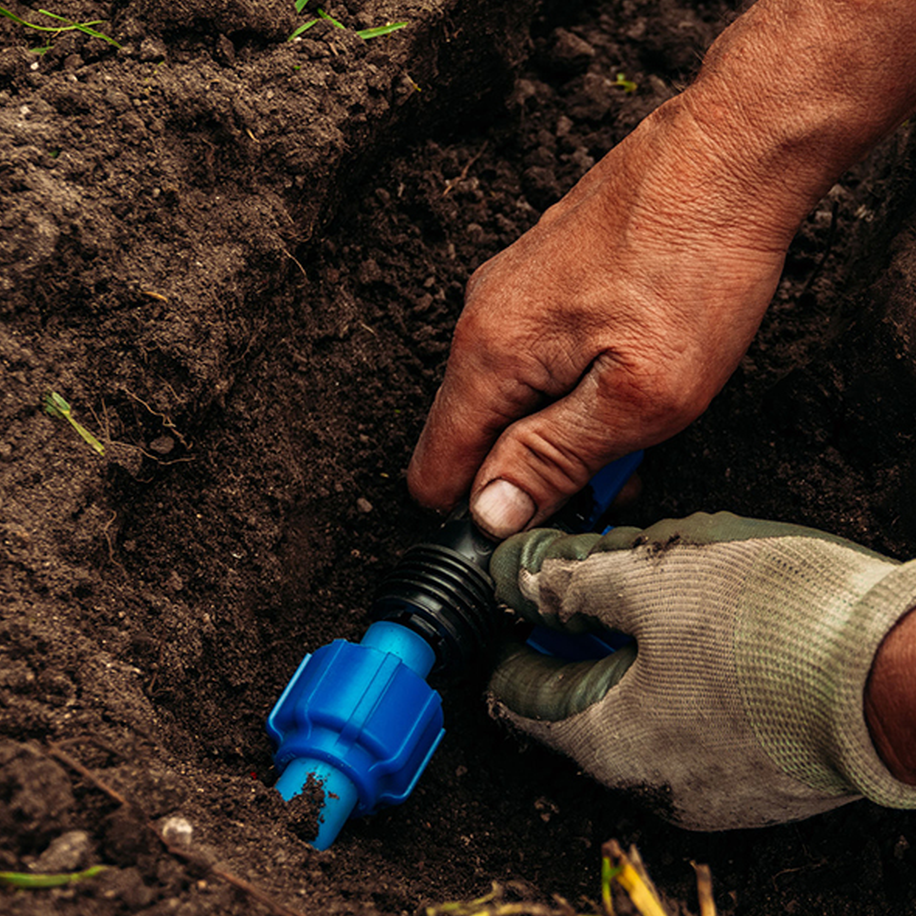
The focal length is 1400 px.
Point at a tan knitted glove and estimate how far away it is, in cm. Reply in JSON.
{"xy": [718, 663], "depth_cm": 46.2}
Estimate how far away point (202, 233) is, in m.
0.518
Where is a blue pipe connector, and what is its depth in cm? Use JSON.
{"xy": [384, 676], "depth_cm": 47.7}
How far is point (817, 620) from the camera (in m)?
0.443
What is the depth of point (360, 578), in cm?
56.4
